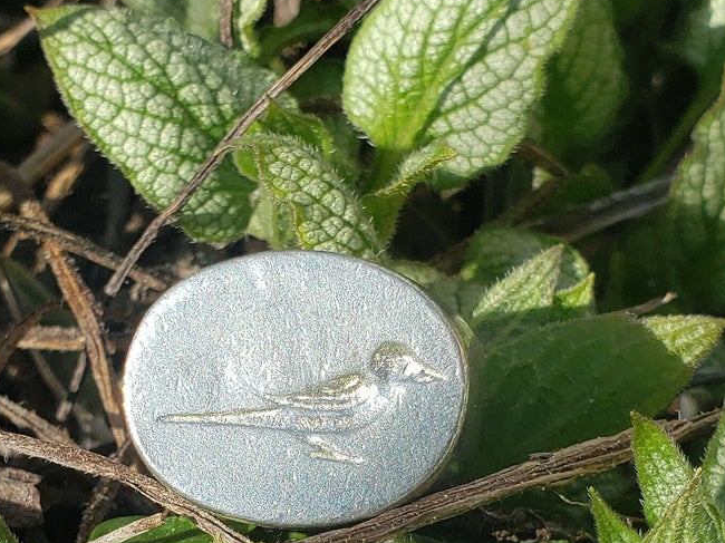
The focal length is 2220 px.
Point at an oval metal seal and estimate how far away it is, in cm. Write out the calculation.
Pixel: (296, 387)
Opposite edges: (125, 390), (466, 384)
Span in the image = sqrt((466 - 125)^2 + (390 - 384)^2) = 341 px
Real span: about 2.7 cm
Distance from the camera = focal length * real span / span in the image = 2220 * 2.7 / 341 = 17.6 cm
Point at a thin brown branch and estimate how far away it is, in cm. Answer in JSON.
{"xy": [321, 47], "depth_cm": 19.3}
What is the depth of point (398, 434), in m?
0.175
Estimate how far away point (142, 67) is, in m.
0.193
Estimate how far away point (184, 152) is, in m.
0.194
